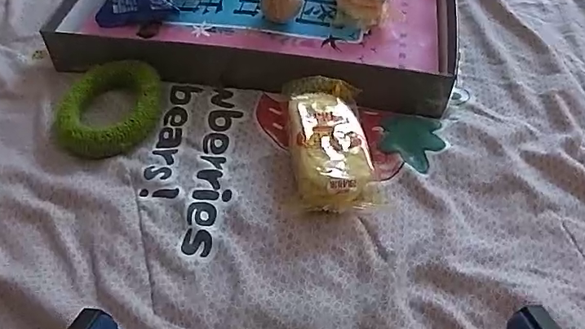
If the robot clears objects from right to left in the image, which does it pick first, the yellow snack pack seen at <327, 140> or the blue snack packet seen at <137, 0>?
The yellow snack pack.
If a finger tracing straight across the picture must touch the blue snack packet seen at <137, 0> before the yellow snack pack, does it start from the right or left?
Left.
